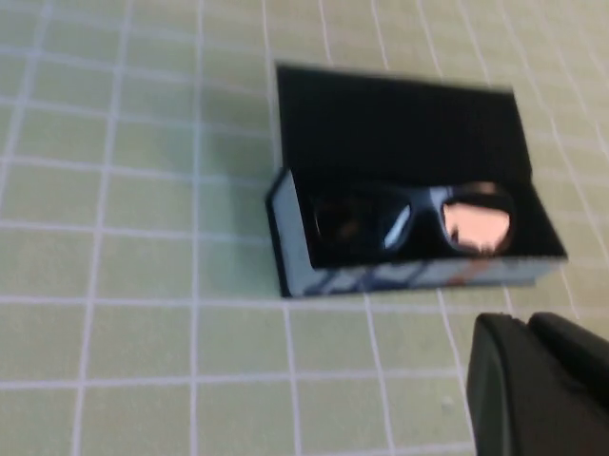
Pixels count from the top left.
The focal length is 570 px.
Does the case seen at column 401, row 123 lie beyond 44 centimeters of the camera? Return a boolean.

False

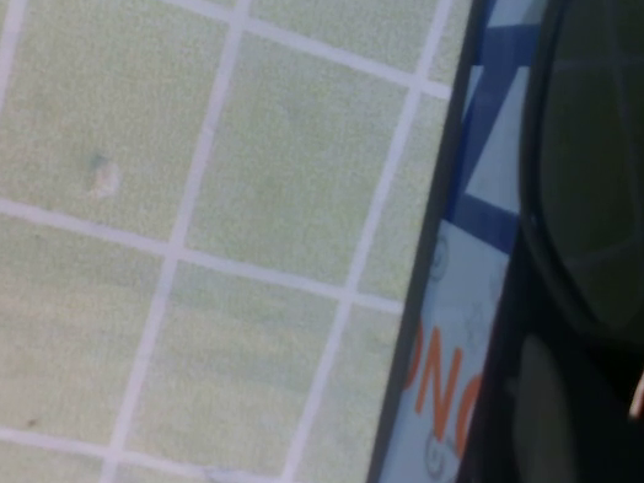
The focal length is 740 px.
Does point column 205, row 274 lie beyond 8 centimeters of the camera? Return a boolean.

True

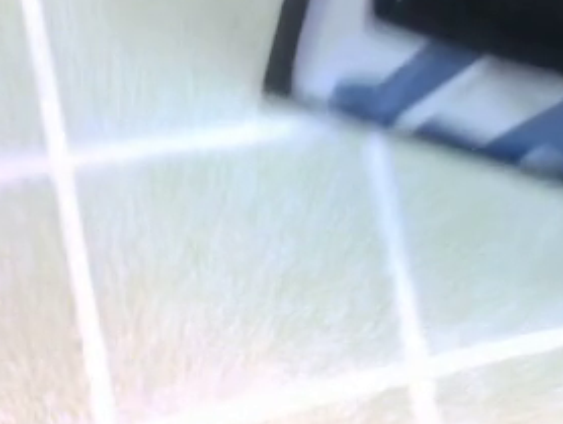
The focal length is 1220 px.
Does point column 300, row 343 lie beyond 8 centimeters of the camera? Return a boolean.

True

